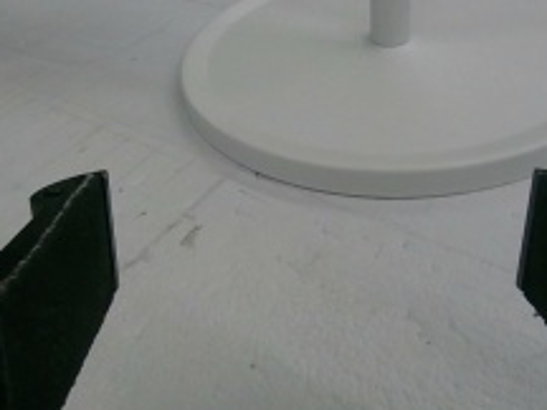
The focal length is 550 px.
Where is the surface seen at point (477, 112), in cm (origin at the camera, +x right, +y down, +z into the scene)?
(7.8, -3.6, 21.2)

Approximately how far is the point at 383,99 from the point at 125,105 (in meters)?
0.13

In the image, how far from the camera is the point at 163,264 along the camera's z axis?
18.8 centimetres

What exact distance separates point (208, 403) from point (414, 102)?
141 mm

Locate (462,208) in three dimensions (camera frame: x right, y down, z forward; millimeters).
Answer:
(65, 1, 190)

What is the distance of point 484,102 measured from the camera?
8.54 inches

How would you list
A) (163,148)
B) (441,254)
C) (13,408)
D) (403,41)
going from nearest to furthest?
(13,408), (441,254), (163,148), (403,41)

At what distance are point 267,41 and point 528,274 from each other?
206 mm

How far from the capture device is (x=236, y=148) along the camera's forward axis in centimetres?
21.9

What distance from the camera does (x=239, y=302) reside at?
6.79 inches

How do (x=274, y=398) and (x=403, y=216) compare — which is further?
(x=403, y=216)

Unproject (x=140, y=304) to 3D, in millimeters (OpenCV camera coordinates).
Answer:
(-42, 32, 176)

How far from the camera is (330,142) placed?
0.21 m

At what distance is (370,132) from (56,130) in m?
0.15

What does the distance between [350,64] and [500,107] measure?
0.07m

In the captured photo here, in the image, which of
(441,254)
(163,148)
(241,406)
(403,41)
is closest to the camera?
(241,406)

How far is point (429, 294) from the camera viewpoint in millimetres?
166

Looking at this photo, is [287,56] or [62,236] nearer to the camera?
[62,236]

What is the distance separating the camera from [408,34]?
0.854 ft

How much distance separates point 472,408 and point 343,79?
14.9cm

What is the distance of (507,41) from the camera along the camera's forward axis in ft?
0.82

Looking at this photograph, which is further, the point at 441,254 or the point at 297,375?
the point at 441,254

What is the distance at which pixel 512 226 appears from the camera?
182 mm
